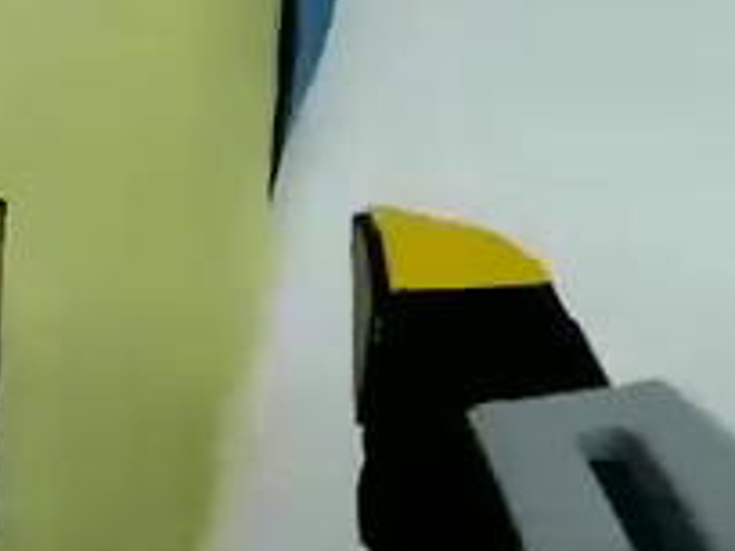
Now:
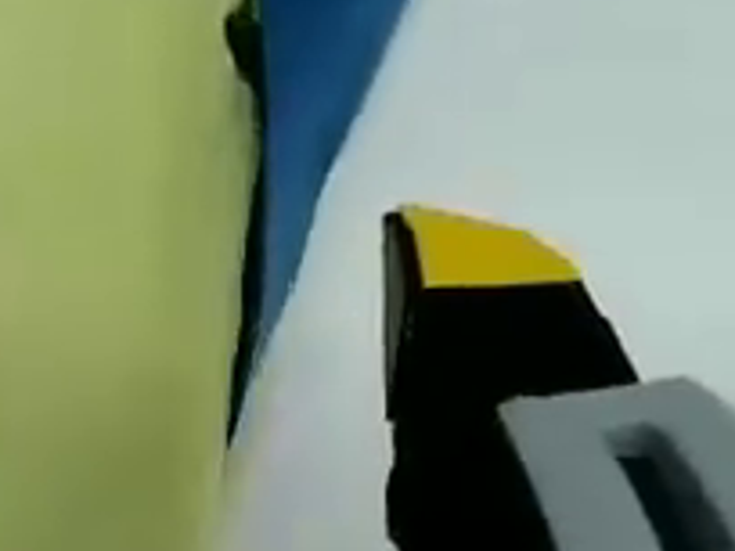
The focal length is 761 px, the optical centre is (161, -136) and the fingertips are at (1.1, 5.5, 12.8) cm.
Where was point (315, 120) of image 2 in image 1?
out of view
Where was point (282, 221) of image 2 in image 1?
[308, 45]
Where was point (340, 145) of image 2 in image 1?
out of view
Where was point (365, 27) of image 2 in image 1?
out of view
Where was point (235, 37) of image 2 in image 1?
out of view
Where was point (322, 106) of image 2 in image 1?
out of view
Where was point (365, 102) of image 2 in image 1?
out of view
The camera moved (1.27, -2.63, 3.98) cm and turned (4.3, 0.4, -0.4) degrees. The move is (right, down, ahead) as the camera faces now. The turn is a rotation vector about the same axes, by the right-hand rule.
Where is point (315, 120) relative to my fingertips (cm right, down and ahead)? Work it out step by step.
Same point in image 1: out of view, so can't triangulate
Estimated depth ≈ 17.8 cm
Right of the camera ≈ 3.8 cm
Down from the camera ≈ 6.3 cm
From the fingertips = (right, down, depth) − fingertips = (3.8, 6.3, 17.8) − (1.1, 5.5, 12.8) = (2.7, 0.8, 5.0) cm
If I closed now, would that point be between the fingertips? no
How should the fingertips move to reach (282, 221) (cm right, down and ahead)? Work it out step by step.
Same point in image 1: (308, 45)
Lens distortion: too large to triangulate
Estimated depth ≈ 15.6 cm
Right of the camera ≈ 2.7 cm
Down from the camera ≈ 8.0 cm
From the fingertips = (right, down, depth) − fingertips = (2.7, 8.0, 15.6) − (1.1, 5.5, 12.8) = (1.6, 2.5, 2.8) cm
If I closed now, would that point be between the fingertips? no
